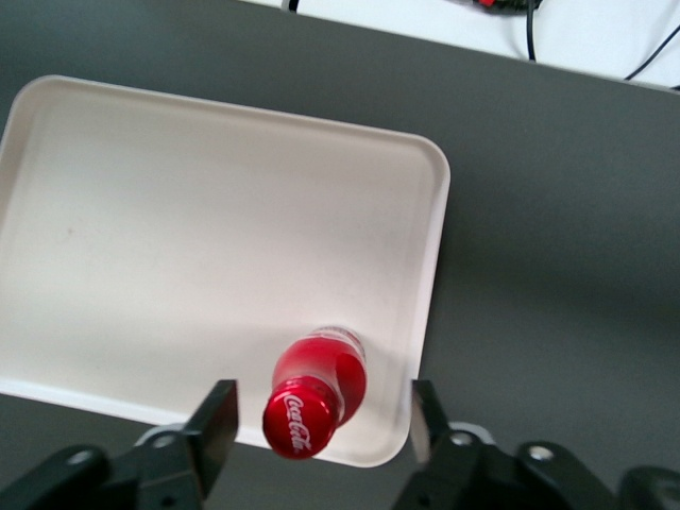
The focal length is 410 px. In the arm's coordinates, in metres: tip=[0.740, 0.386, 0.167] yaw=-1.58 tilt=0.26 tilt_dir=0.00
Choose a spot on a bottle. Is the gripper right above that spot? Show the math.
Bottle: pixel (320, 372)
Spot straight below the gripper: (321, 389)
Gap right in the image ≈ -0.002 m
Gap up in the image ≈ 0.005 m
Image right, in the arm's axes = (cos(yaw), sin(yaw)) = (cos(-1.58), sin(-1.58)) = (-0.009, -1.000)
Image up, in the arm's axes = (-sin(yaw), cos(yaw)) = (1.000, -0.009)
Move = gap right × image right + gap up × image up = -0.002 × (-0.009, -1.000) + 0.005 × (1.000, -0.009) = (0.005, 0.002) m
Goal = tip + move = (0.740, 0.386) + (0.005, 0.002) = (0.745, 0.388) m
Distance to move = √(0.005² + 0.002²) = 0.005 m
Lined up (within 0.02 m)? 0.005 < 0.02, so yes
